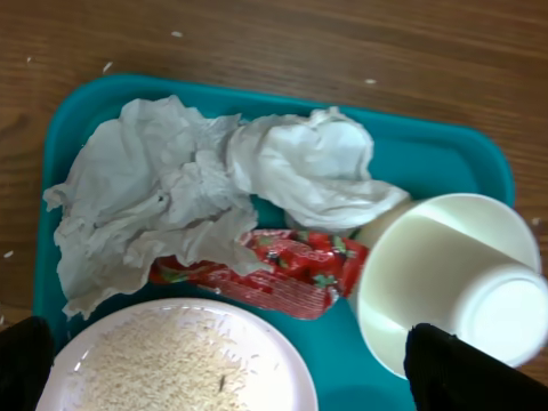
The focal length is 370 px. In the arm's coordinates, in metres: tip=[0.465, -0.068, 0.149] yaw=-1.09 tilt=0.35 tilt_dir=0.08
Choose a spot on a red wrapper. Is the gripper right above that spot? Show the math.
Red wrapper: at (289, 262)
Where the gripper would land: (200, 240)
Gap right in the picture: about 0.054 m
Gap up in the picture: about -0.016 m
Picture right, in the arm's axes = (cos(yaw), sin(yaw)) = (cos(-1.09), sin(-1.09)) = (0.462, -0.887)
Picture up, in the arm's axes = (-sin(yaw), cos(yaw)) = (0.887, 0.462)
Move = gap right * picture right + gap up * picture up = 0.054 * (0.462, -0.887) + (-0.016) * (0.887, 0.462) = (0.011, -0.055) m
Goal = tip + move = (0.465, -0.068) + (0.011, -0.055) = (0.476, -0.123) m
Length of the move = sqrt(0.011^2 + (-0.055)^2) = 0.056 m
Lined up (within 0.02 m)? 0.056 >= 0.02, so no
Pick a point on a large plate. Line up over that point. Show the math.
Large plate: at (184, 365)
Where the gripper would land: (200, 240)
Gap right in the picture: about -0.008 m
Gap up in the picture: about -0.092 m
Picture right, in the arm's axes = (cos(yaw), sin(yaw)) = (cos(-1.09), sin(-1.09)) = (0.462, -0.887)
Picture up, in the arm's axes = (-sin(yaw), cos(yaw)) = (0.887, 0.462)
Move = gap right * picture right + gap up * picture up = -0.008 * (0.462, -0.887) + (-0.092) * (0.887, 0.462) = (-0.085, -0.035) m
Goal = tip + move = (0.465, -0.068) + (-0.085, -0.035) = (0.380, -0.103) m
Length of the move = sqrt((-0.085)^2 + (-0.035)^2) = 0.092 m
Lined up to begin with (within 0.02 m)? 0.092 >= 0.02, so no
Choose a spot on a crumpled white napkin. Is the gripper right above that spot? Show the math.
Crumpled white napkin: at (168, 187)
Where the gripper would land: (200, 240)
Gap right in the picture: about -0.017 m
Gap up in the picture: about 0.029 m
Picture right, in the arm's axes = (cos(yaw), sin(yaw)) = (cos(-1.09), sin(-1.09)) = (0.462, -0.887)
Picture up, in the arm's axes = (-sin(yaw), cos(yaw)) = (0.887, 0.462)
Move = gap right * picture right + gap up * picture up = -0.017 * (0.462, -0.887) + 0.029 * (0.887, 0.462) = (0.018, 0.028) m
Goal = tip + move = (0.465, -0.068) + (0.018, 0.028) = (0.483, -0.040) m
Length of the move = sqrt(0.018^2 + 0.028^2) = 0.033 m
Lined up (within 0.02 m)? 0.033 >= 0.02, so no
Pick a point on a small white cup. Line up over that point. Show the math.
Small white cup: at (504, 314)
Where the gripper would land: (200, 240)
Gap right in the picture: about 0.147 m
Gap up in the picture: about -0.029 m
Picture right, in the arm's axes = (cos(yaw), sin(yaw)) = (cos(-1.09), sin(-1.09)) = (0.462, -0.887)
Picture up, in the arm's axes = (-sin(yaw), cos(yaw)) = (0.887, 0.462)
Move = gap right * picture right + gap up * picture up = 0.147 * (0.462, -0.887) + (-0.029) * (0.887, 0.462) = (0.042, -0.144) m
Goal = tip + move = (0.465, -0.068) + (0.042, -0.144) = (0.507, -0.212) m
Length of the move = sqrt(0.042^2 + (-0.144)^2) = 0.150 m
Lined up to begin with (within 0.02 m)? 0.150 >= 0.02, so no
